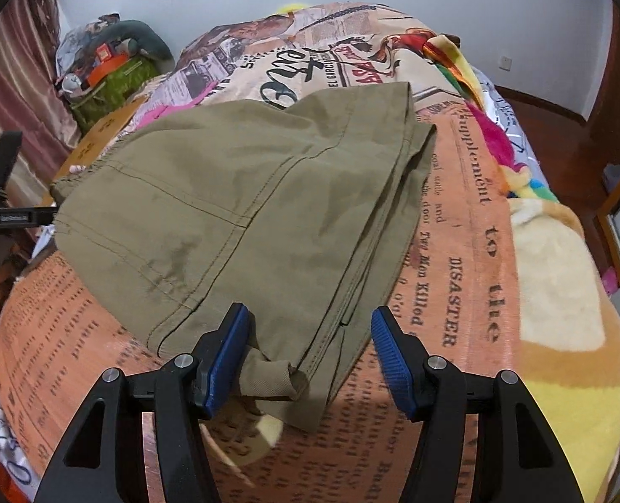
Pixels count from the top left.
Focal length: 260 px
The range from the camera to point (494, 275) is 0.138 m.
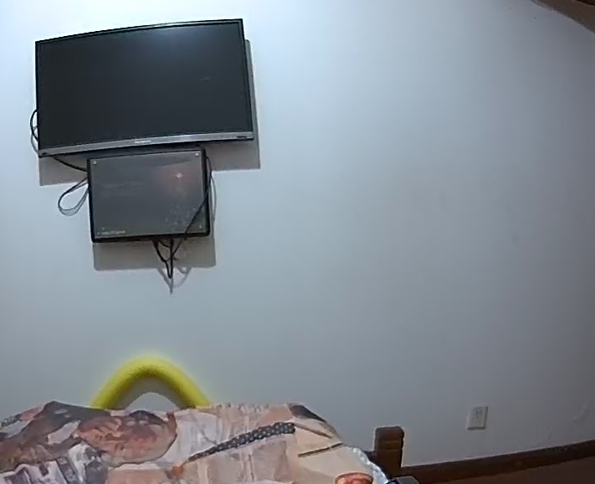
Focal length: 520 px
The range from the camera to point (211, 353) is 1.741 m.
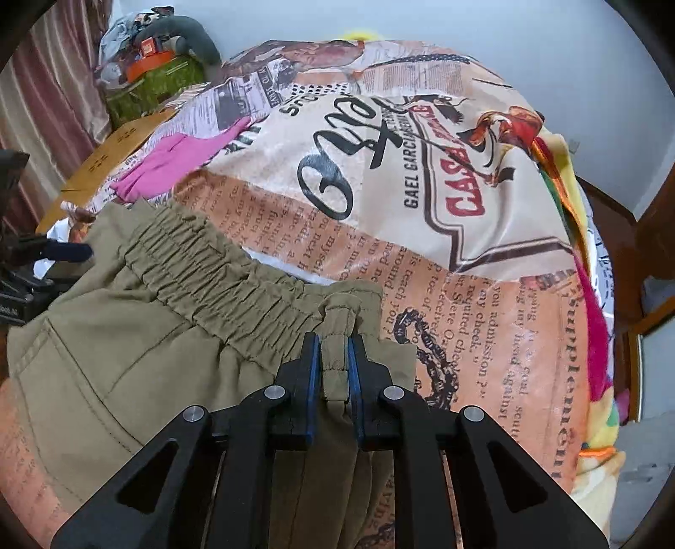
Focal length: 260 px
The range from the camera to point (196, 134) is 0.403 m.
